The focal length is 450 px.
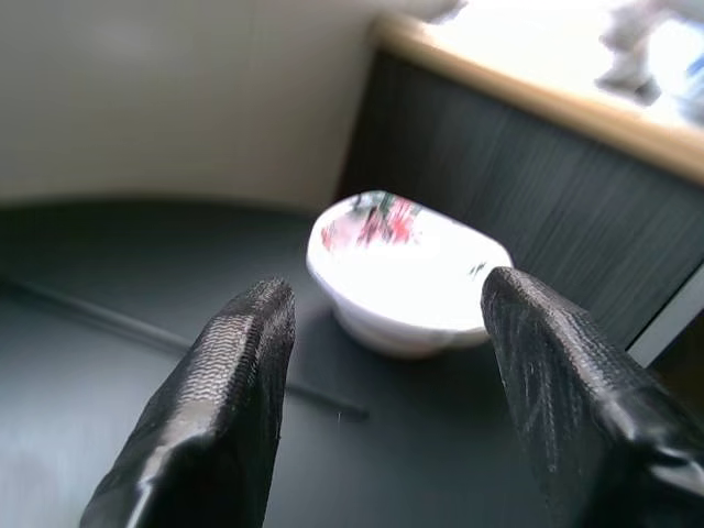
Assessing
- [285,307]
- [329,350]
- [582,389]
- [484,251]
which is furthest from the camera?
[484,251]

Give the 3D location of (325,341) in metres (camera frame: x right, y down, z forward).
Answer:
(-0.018, 0.053, 0.291)

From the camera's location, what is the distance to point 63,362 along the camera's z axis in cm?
23.0

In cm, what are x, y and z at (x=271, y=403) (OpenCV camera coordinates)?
(-1.4, 2.4, 7.5)

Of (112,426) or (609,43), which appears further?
(609,43)

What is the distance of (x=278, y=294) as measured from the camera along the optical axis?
0.089m

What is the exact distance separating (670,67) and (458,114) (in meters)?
0.180

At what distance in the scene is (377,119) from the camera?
0.539m

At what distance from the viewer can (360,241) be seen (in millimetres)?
334

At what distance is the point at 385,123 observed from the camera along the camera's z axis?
530 millimetres

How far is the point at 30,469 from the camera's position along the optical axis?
0.185 meters

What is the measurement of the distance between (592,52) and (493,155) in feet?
0.441

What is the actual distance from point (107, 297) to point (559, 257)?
1.219 ft

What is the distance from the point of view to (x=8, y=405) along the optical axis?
8.07 inches

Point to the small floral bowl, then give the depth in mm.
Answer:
[407,270], 342 mm

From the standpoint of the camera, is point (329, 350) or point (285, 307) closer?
point (285, 307)

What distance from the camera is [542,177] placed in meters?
0.405

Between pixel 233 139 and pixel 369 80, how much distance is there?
18.8 centimetres
